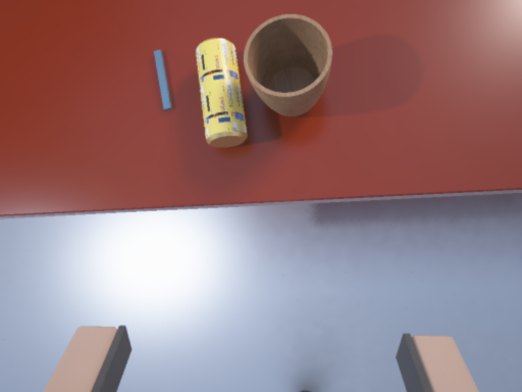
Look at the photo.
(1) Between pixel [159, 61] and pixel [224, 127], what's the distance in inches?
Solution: 6.7
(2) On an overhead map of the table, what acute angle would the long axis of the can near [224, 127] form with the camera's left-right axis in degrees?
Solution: 82
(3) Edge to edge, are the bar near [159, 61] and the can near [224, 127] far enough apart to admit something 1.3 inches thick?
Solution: yes
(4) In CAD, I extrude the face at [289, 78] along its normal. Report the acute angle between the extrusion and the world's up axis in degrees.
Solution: 0
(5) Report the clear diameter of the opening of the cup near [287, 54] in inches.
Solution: 3.5
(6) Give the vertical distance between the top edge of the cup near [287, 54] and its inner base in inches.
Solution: 3.5
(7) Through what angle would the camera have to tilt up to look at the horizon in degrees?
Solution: 78
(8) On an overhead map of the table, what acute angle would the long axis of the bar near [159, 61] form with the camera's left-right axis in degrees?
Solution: 78
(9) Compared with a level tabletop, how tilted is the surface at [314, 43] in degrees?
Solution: 85
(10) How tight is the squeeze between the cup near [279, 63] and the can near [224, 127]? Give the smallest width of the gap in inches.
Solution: 0.9
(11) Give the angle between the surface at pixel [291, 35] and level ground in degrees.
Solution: 85
